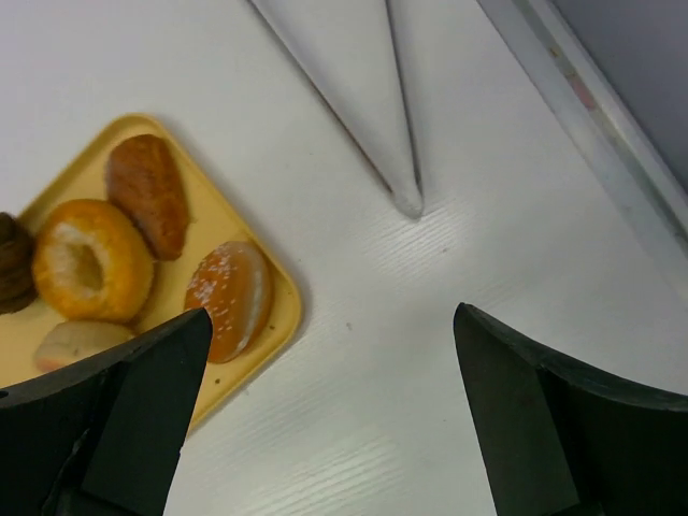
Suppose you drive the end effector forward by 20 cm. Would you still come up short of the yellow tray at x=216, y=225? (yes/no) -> no
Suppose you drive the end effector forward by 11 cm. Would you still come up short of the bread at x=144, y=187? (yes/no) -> yes
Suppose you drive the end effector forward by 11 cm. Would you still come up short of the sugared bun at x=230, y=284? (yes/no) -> no
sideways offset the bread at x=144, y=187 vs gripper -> Close to 14.1 cm left.
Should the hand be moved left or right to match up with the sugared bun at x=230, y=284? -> Left, as far as I can tell.
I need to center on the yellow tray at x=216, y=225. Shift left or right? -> left
